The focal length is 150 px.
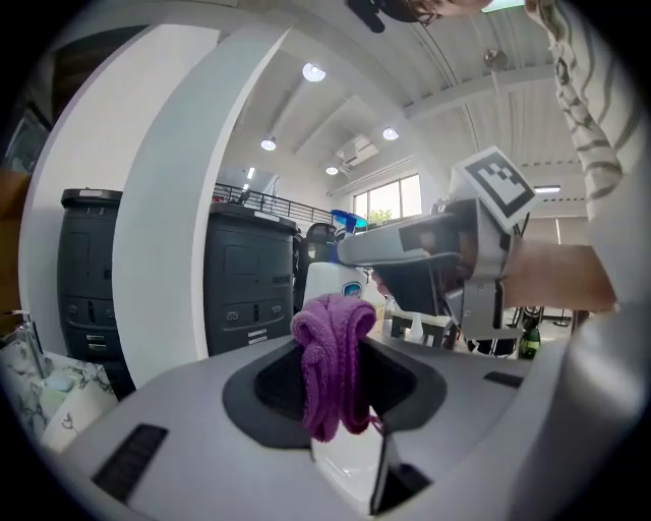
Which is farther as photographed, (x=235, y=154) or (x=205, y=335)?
(x=235, y=154)

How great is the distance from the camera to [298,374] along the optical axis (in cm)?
8.4

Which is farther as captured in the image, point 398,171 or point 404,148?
point 398,171

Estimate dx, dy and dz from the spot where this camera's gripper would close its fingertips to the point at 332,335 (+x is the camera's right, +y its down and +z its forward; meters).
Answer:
(-0.005, -0.008, -0.023)

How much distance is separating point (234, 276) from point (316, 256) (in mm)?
716

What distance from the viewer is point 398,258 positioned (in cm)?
11.5

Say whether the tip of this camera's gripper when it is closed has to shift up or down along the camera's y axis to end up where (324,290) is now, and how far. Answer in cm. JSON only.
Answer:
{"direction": "up", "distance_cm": 2.5}

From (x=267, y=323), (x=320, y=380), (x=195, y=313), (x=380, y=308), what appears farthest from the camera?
(x=267, y=323)

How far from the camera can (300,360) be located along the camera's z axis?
85 mm

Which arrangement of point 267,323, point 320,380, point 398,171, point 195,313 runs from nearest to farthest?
1. point 320,380
2. point 195,313
3. point 267,323
4. point 398,171

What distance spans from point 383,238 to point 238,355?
0.13 m

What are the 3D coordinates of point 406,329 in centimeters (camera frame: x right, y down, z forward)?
(59.7, 53.1, 103.6)

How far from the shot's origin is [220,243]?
0.56 m

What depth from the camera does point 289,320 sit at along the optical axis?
83.9 cm

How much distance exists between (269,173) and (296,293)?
5.20 meters

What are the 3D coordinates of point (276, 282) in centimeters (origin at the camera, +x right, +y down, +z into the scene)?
(-26.6, 12.0, 77.0)

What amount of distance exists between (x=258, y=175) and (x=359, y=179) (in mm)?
3589

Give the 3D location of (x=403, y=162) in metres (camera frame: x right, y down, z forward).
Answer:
(2.332, -2.991, 4.006)

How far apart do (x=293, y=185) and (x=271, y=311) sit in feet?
18.34

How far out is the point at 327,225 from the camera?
127.8cm

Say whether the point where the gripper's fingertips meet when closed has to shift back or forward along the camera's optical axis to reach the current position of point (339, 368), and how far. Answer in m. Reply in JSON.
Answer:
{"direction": "back", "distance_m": 0.027}

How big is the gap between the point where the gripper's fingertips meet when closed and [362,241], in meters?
0.08

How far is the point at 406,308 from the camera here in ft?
0.54

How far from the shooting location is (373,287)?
51.3cm

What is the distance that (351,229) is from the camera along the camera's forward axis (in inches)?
6.58

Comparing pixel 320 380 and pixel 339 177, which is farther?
pixel 339 177

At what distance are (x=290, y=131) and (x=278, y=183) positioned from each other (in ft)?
5.96
